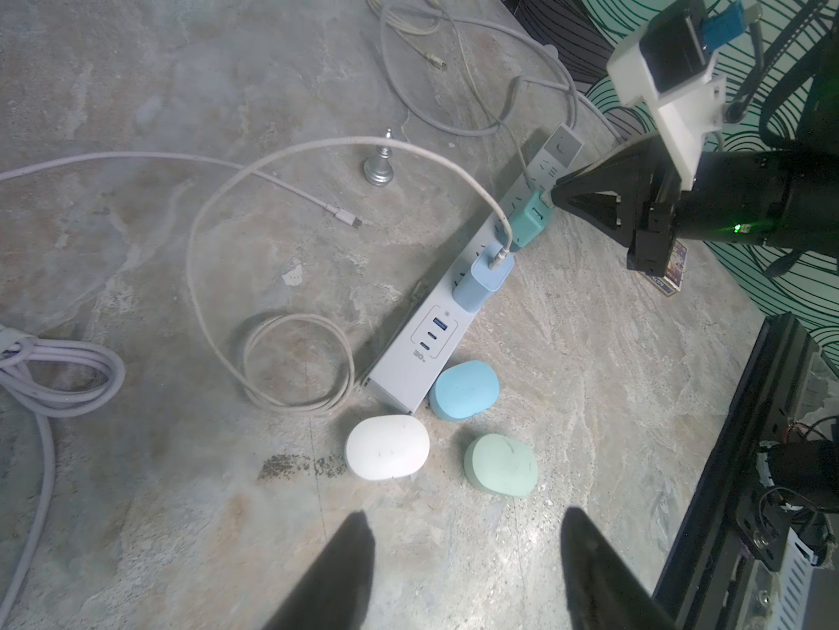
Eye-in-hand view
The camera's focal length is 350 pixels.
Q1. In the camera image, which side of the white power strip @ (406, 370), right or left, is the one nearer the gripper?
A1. Right.

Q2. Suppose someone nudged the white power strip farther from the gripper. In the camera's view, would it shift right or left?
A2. Left.

